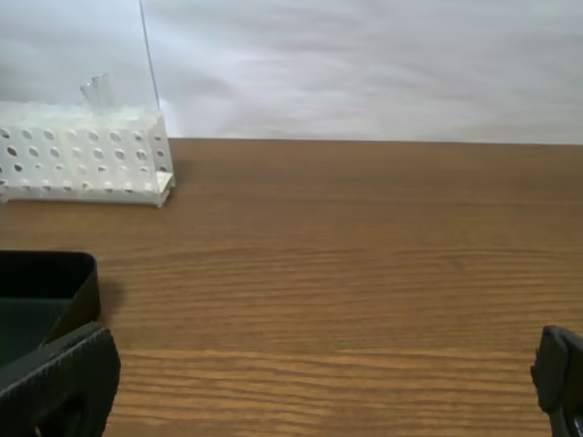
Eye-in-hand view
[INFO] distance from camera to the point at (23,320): 34 cm
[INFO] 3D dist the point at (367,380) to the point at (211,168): 36 cm
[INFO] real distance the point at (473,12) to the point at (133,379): 55 cm
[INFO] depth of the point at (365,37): 56 cm
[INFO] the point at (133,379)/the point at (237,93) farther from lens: the point at (237,93)
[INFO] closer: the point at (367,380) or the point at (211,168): the point at (367,380)
